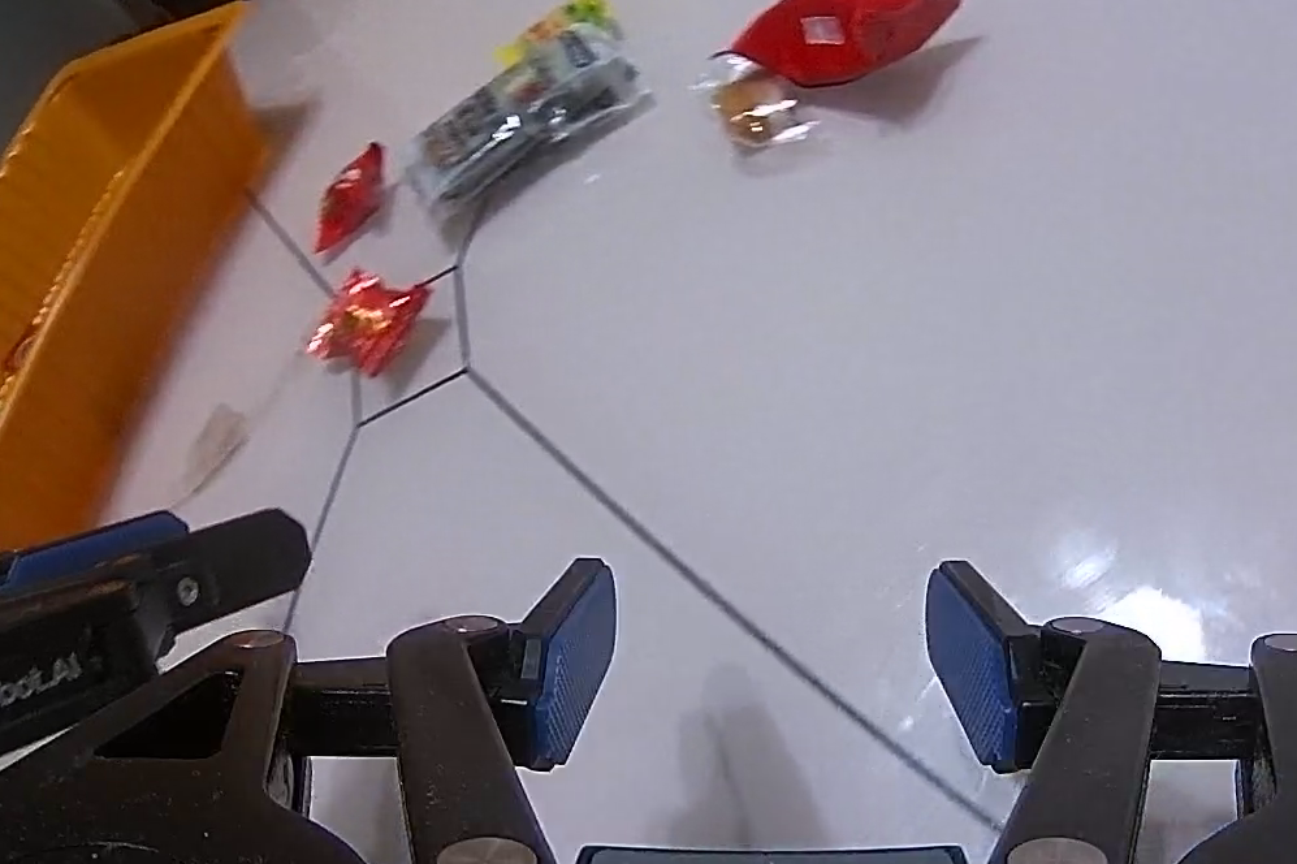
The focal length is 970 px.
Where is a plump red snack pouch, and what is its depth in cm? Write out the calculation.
Position in the image: (834, 33)
Endpoints: (730, 48), (949, 17)
Apparent span = sqrt((949 - 730)^2 + (48 - 17)^2) = 221 px
Physical span ≈ 6.6 cm
Depth = focal length * physical span / apparent span = 970 * 6.6 / 221 = 29.0 cm
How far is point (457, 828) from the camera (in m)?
0.060
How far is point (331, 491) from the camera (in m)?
0.285
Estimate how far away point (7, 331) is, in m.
0.411
